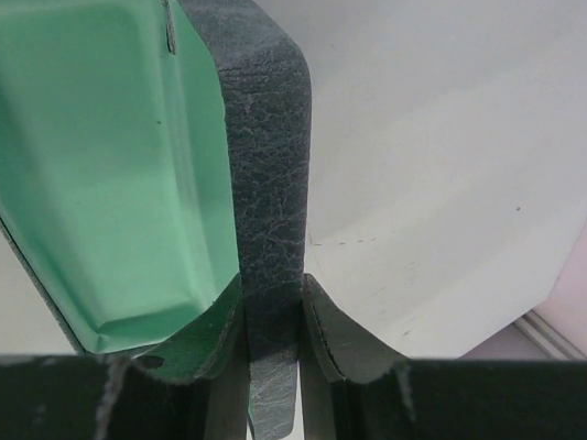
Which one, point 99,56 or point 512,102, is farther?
point 512,102

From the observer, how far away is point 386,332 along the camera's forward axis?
384mm

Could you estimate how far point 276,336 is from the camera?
0.118m

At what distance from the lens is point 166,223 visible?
0.602 feet

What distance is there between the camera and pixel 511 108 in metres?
0.262

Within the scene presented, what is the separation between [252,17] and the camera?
0.289 ft

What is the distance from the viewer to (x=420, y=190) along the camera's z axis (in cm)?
26.9

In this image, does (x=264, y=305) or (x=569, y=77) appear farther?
(x=569, y=77)

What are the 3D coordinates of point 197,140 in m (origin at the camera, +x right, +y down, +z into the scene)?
(-0.034, -0.028, 0.152)

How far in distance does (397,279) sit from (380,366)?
0.880 ft

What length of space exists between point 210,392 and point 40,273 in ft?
0.440

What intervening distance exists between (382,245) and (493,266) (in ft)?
0.593

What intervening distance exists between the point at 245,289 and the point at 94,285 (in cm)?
11.5

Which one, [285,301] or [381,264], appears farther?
[381,264]

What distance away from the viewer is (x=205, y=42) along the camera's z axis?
0.256 feet

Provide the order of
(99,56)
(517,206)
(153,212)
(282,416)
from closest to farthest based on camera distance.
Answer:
(99,56) < (282,416) < (153,212) < (517,206)

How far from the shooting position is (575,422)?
3.2 centimetres

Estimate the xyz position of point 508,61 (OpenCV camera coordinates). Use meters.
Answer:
(0.114, -0.085, 0.234)

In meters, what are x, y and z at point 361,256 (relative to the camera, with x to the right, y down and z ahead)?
(0.044, 0.024, 0.283)

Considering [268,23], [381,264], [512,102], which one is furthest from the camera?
[381,264]

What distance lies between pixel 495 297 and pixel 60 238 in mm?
442

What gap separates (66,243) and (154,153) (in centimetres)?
5.2

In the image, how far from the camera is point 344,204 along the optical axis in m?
0.241
